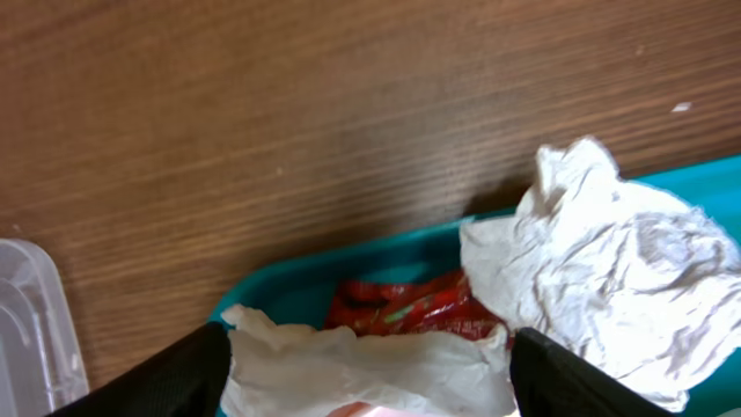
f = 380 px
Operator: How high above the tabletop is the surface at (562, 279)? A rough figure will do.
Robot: 5 centimetres
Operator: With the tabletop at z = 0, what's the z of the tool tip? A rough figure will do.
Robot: 7 centimetres
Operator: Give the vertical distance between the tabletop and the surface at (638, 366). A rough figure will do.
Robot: 5 centimetres
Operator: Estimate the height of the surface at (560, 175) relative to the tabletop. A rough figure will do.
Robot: 5 centimetres
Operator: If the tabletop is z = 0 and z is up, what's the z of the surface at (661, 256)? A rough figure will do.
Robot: 5 centimetres
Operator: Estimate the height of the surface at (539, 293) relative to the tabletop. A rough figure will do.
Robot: 5 centimetres
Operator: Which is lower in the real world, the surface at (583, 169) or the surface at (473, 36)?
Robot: the surface at (473, 36)
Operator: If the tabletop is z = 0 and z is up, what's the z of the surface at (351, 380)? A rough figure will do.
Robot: 5 centimetres
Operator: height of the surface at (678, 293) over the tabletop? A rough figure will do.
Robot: 5 centimetres
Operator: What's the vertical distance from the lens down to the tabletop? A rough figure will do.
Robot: 17 centimetres
